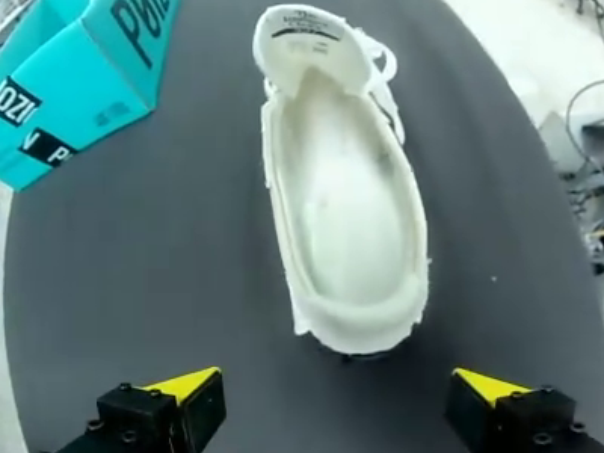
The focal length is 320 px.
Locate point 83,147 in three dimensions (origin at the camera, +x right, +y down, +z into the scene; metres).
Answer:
(-0.284, -0.107, 0.334)

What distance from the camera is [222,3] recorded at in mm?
395

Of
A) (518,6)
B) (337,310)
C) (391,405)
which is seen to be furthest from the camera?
(518,6)

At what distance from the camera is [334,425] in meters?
0.204

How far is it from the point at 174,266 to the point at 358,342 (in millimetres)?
195

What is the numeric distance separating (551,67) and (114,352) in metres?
2.065

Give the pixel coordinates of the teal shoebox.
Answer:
(83, 35)

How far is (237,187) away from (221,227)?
3.8 centimetres

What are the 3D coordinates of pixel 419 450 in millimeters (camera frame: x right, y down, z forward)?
(85, 171, 187)

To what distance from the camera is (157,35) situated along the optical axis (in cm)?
34.4

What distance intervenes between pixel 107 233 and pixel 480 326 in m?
0.357

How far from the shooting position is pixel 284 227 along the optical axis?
0.559ft

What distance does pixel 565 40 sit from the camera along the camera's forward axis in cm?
125.7

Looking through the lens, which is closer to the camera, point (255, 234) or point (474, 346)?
point (474, 346)

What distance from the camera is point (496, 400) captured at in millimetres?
62

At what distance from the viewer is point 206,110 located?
316 mm

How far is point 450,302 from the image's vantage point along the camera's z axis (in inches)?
8.67

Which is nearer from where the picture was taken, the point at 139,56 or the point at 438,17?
the point at 139,56

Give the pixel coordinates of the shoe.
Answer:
[348,207]
